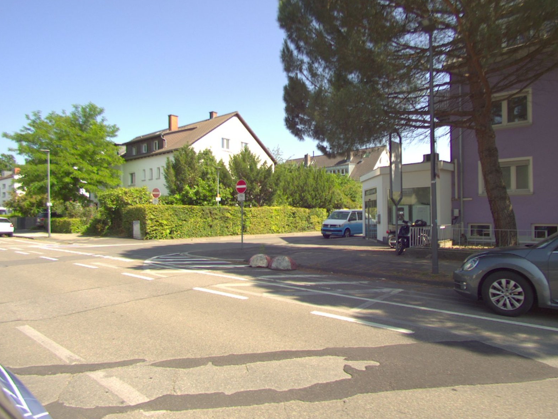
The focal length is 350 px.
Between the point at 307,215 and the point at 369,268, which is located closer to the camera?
the point at 369,268

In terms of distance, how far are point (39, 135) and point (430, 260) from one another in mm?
30979

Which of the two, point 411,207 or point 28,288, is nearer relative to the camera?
point 28,288

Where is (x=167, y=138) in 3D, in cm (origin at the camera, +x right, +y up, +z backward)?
(-977, 603, -3140)

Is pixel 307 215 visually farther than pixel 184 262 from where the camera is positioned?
Yes

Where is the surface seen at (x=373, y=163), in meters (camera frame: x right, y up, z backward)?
(14.92, 7.03, -55.20)

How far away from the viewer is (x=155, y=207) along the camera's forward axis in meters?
21.5

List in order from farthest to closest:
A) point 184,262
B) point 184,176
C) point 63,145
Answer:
point 63,145 > point 184,176 > point 184,262

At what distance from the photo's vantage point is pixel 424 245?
38.5 feet

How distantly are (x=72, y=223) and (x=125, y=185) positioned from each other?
710 cm

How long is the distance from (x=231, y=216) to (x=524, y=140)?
17.4 metres

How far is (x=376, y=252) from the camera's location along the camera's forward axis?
14076mm

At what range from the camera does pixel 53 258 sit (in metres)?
14.0

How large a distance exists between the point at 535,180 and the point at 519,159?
99cm

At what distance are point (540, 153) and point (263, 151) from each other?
82.5 feet

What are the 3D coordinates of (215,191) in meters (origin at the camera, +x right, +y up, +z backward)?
(-4.27, 1.16, -24.11)

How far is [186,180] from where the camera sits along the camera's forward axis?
23.8 metres

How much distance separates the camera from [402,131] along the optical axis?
36.8ft

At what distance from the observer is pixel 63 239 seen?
26878 millimetres

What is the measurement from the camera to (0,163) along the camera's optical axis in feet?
264

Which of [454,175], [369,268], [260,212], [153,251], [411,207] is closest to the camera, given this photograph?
[369,268]

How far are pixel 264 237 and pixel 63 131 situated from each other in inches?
730

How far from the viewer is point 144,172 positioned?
32705mm
